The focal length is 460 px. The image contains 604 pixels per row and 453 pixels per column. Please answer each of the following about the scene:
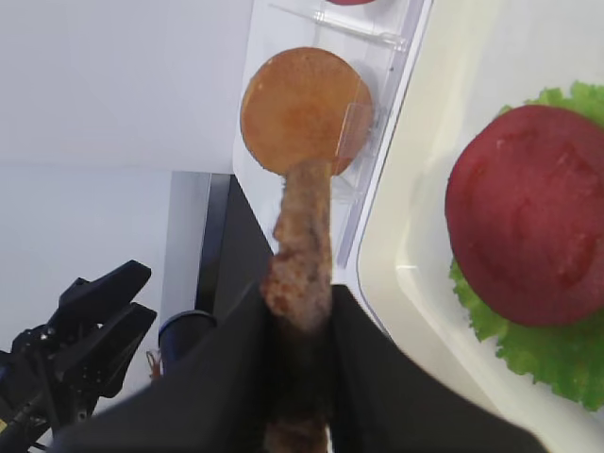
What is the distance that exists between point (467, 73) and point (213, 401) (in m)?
0.24

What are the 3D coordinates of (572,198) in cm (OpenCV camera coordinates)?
(9.4, -0.5, 16.2)

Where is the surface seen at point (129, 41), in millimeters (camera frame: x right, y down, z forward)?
(-260, -253, 691)

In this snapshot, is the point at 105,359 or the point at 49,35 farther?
the point at 49,35

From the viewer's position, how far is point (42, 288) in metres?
1.30

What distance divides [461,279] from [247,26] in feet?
2.05

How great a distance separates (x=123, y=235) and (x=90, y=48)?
721mm

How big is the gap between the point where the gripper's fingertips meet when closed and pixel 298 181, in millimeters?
33

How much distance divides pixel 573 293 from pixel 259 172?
0.52 meters

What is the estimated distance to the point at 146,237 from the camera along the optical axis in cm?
132.8

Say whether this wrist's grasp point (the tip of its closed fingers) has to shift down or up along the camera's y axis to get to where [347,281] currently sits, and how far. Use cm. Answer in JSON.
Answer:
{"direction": "down", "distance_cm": 3.3}

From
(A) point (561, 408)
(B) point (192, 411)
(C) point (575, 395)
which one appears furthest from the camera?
(A) point (561, 408)

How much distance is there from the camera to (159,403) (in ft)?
0.21

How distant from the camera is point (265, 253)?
2.036ft

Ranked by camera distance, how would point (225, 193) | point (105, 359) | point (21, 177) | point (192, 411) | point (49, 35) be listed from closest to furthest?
point (192, 411) → point (105, 359) → point (49, 35) → point (225, 193) → point (21, 177)

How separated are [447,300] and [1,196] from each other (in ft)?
4.07

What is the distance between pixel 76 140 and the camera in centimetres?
72.8

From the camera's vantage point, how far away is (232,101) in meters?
0.77

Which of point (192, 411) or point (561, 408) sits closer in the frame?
point (192, 411)

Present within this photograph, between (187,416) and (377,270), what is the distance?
261mm

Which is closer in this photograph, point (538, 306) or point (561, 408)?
point (538, 306)

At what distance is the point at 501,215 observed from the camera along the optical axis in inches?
7.44

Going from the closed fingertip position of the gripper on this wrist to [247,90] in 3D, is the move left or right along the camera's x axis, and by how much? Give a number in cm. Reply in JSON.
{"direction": "left", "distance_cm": 3.8}

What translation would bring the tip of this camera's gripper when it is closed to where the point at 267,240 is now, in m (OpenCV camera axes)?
(-0.049, 0.012, 0.488)

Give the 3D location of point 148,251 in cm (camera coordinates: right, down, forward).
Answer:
(-45.4, 11.5, 134.7)

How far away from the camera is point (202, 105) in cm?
75.9

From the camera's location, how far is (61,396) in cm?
34.3
